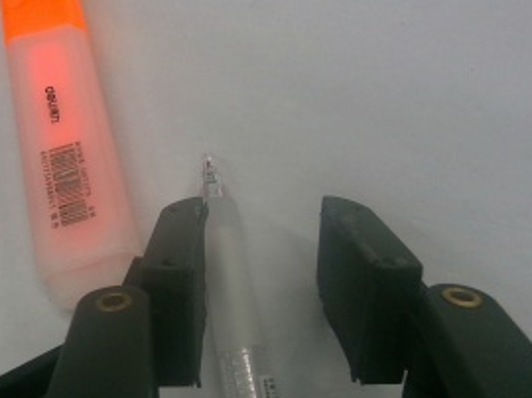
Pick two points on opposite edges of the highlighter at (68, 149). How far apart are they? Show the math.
Real size ≈ 2.3 cm
Edge pixels: (22, 156), (112, 143)
Size in the image = √((112 - 22)² + (156 - 143)²) = 91 px
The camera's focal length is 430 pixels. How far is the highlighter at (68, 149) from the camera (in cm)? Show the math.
Depth = focal length · real size / size in the image = 430 · 2.3 / 91 = 10.9 cm
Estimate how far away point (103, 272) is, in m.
0.103
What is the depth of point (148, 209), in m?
0.120
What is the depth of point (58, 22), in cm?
12.7
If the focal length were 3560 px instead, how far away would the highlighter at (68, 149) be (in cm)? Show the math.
Depth = focal length · real size / size in the image = 3560 · 2.3 / 91 = 90.0 cm
